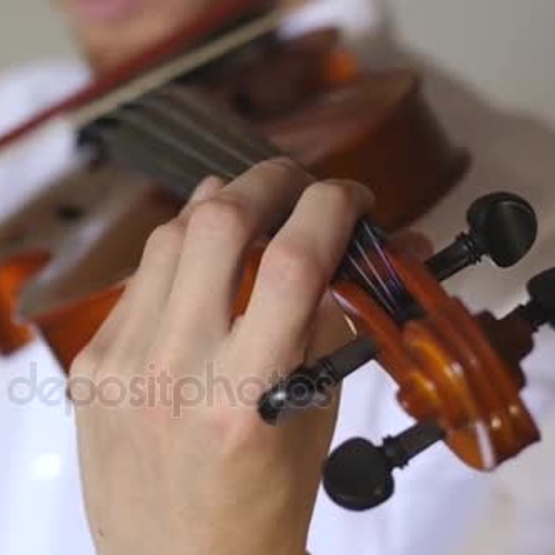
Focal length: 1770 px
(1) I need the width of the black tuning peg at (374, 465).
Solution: roughly 2.1 cm
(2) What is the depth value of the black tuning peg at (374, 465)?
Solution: I'd estimate 53.9 cm.
